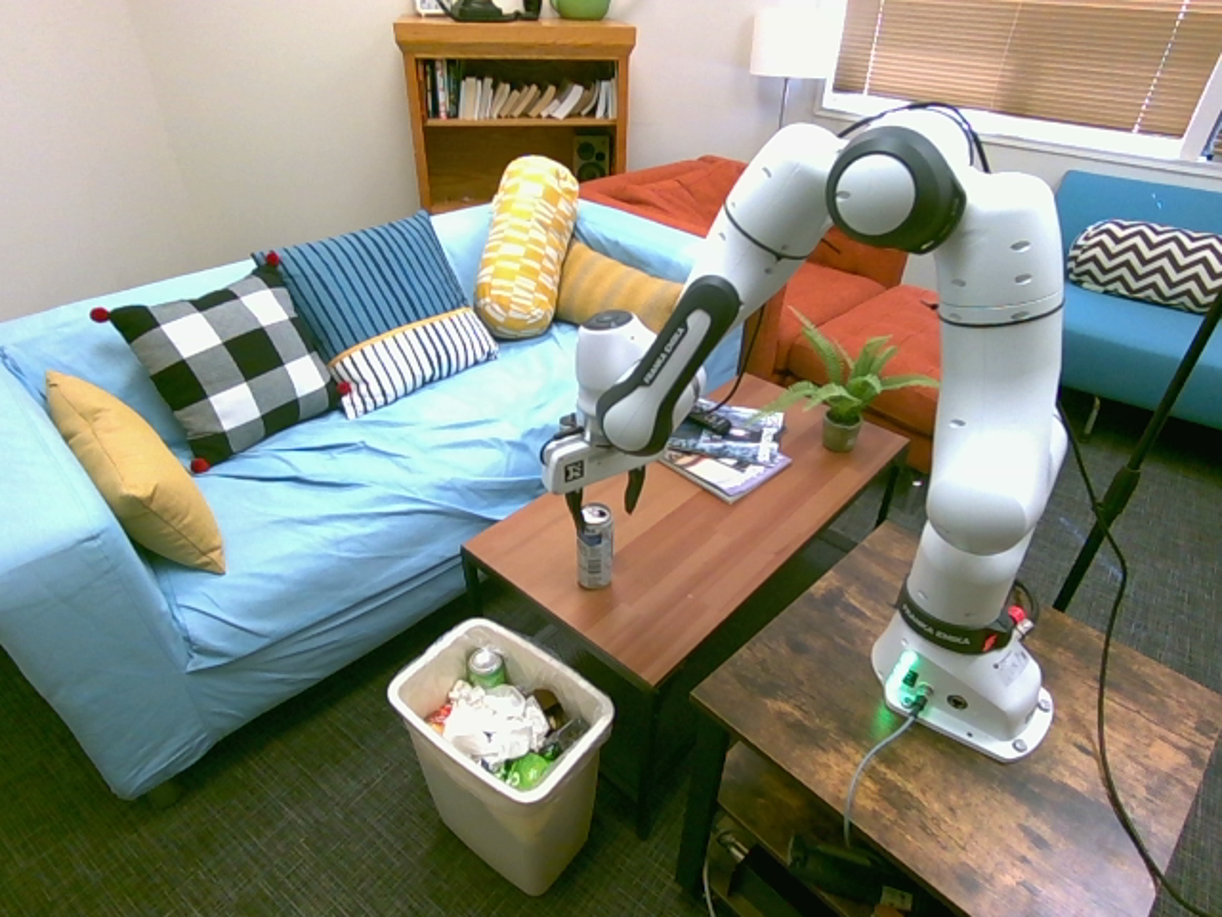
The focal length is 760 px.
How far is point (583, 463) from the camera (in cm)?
108.8
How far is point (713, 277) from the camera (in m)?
0.82
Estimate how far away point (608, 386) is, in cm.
100.5
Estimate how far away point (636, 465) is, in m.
1.14
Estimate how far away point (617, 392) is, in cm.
90.9
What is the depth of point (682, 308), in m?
0.83
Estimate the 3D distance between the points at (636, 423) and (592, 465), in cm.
20.8
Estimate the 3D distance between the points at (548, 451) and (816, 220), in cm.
47.4
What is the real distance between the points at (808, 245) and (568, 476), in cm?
46.6
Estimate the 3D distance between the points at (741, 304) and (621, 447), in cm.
22.9
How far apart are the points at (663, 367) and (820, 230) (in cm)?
22.0
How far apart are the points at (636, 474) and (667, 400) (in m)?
0.30
